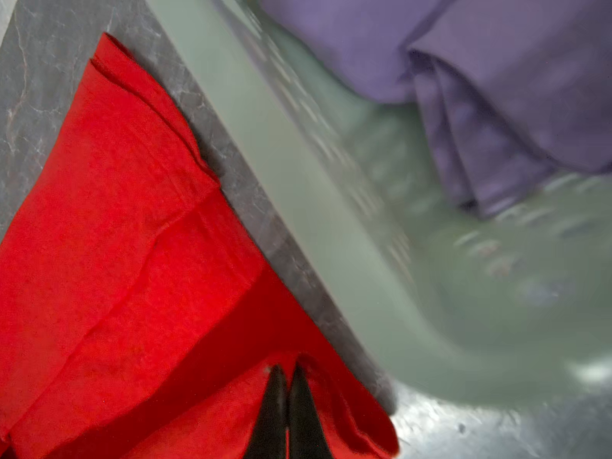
Pixel (130, 268) lies at roughly 17 centimetres from the camera.
From where the picture was taken, pixel (211, 187) is about 15 centimetres away.
The estimated depth of pixel (512, 418) from the camera is 12 centimetres.
Pixel (532, 139) has a depth from the camera of 8 centimetres.
The straight-line distance between pixel (121, 428) and pixel (206, 225) is 17 centimetres.
Between pixel (121, 428) and pixel (444, 439), the one lying at greater depth is pixel (121, 428).
The 3D distance between pixel (444, 439) and pixel (532, 139) comes to 13 centimetres.
